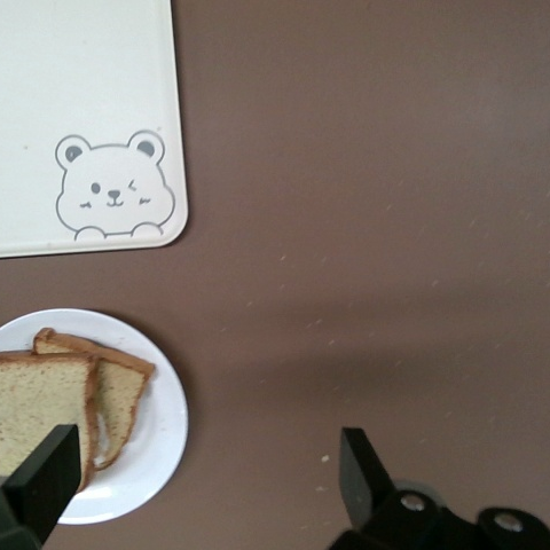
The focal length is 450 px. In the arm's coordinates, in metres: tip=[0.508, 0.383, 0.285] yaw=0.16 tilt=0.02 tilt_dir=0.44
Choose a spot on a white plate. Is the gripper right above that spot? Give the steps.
White plate: pixel (144, 466)
Spot straight below the gripper: (224, 303)
Offset right in the picture ≈ -0.084 m
Offset up in the picture ≈ -0.166 m
Picture right, in the arm's axes = (cos(yaw), sin(yaw)) = (cos(0.16), sin(0.16)) = (0.987, 0.159)
Picture up, in the arm's axes = (-sin(yaw), cos(yaw)) = (-0.159, 0.987)
Move = offset right × picture right + offset up × picture up = -0.084 × (0.987, 0.159) + (-0.166) × (-0.159, 0.987) = (-0.057, -0.177) m
Goal = tip + move = (0.508, 0.383) + (-0.057, -0.177) = (0.451, 0.206) m
Distance to move = √((-0.057)² + (-0.177)²) = 0.186 m
Lined up (within 0.02 m)? 0.186 ≥ 0.02, so no
